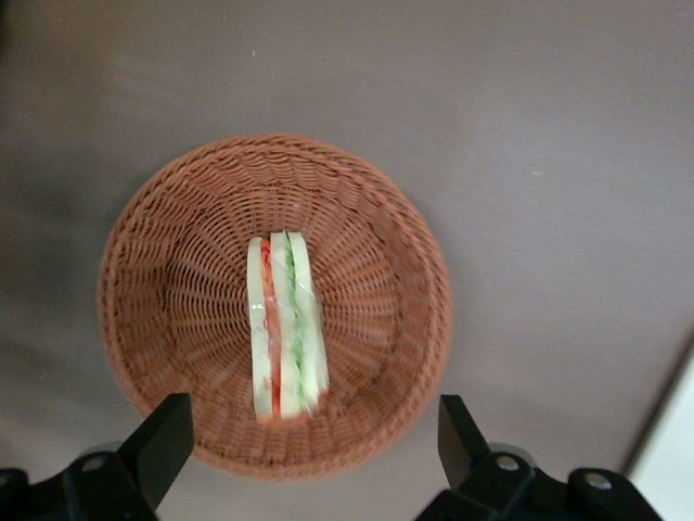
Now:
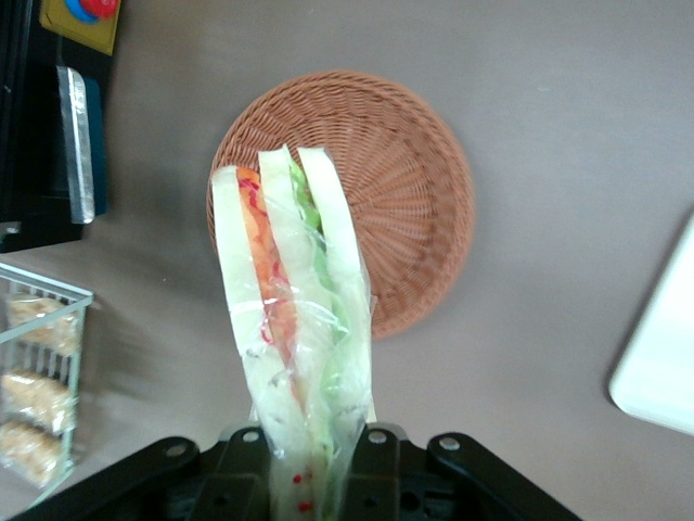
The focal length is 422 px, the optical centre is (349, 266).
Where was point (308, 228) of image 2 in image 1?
moved
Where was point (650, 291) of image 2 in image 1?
[651, 415]
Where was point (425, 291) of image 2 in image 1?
[387, 417]
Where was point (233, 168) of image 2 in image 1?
moved
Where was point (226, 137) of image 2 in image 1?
[128, 207]
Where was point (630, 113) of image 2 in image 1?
[634, 209]
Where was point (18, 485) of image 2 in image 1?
out of view
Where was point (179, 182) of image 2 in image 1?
[68, 254]
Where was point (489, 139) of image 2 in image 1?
[470, 227]
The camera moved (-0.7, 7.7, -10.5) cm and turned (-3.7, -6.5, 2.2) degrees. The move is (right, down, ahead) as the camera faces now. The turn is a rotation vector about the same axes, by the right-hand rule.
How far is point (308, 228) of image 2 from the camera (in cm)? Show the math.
Match in image 1: it moved, so can't triangulate
Depth by eye ≈ 12.9 cm
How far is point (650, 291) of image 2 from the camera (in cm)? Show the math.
Match in image 1: (651, 415)
Lens distortion: small
Corrected for the turn = (651, 415) rotated by (3.7, 6.5, -2.2) degrees = (728, 384)
Shift in y = 384 - 291 = 93 px
Pixels from centre = 384 - 266 = 118 px
Depth = (focal length · move down - pixels from centre · move ahead) / shift = (422 · 7.7 - 118 · (-10.5)) / 93 = (3249.4 - (-1239)) / 93 = 4488.4 / 93 = 48.3 cm
